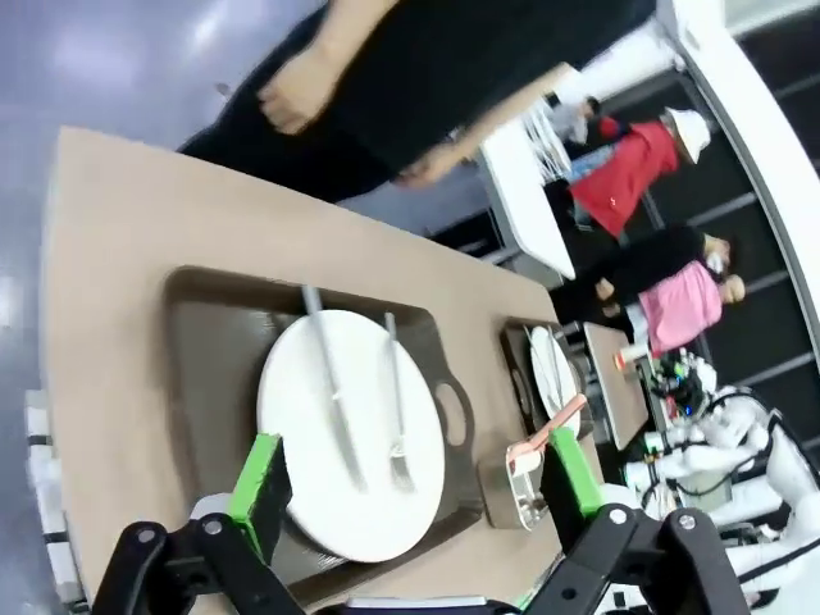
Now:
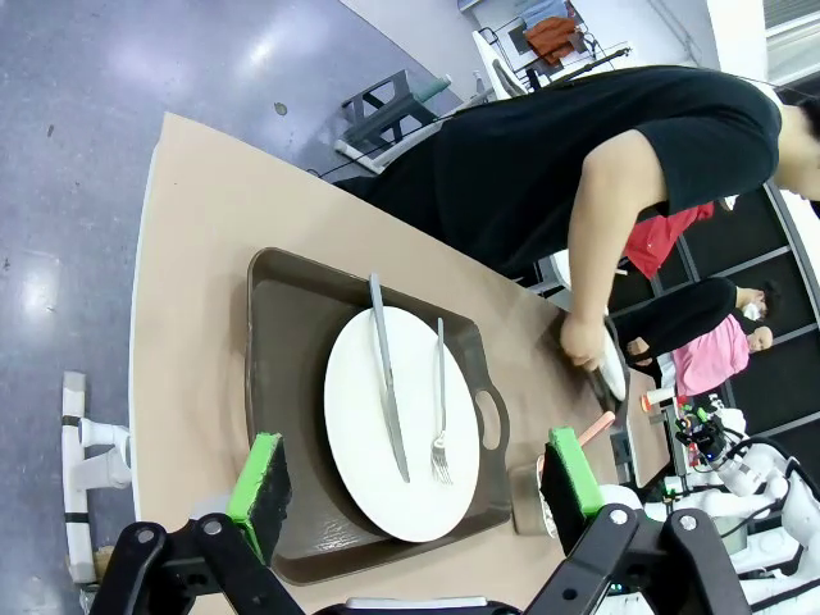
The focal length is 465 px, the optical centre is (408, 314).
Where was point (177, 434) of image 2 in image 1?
[105, 488]
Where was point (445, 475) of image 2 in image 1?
[407, 482]
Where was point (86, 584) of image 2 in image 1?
[74, 604]
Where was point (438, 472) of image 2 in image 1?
[399, 479]
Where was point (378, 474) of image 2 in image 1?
[330, 496]
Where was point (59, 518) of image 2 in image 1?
[39, 540]
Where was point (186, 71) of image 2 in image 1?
[123, 62]
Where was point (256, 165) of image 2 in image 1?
[169, 169]
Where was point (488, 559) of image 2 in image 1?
[463, 559]
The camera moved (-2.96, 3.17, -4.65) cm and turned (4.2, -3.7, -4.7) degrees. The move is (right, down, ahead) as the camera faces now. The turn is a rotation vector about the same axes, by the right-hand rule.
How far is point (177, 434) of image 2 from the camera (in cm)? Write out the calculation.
Match in image 1: (105, 488)
Lens distortion: too large to triangulate
Depth by eye ≈ 30.2 cm
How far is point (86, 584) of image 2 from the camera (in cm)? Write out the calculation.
Match in image 1: (74, 604)
Lens distortion: too large to triangulate
Depth by eye ≈ 76.7 cm
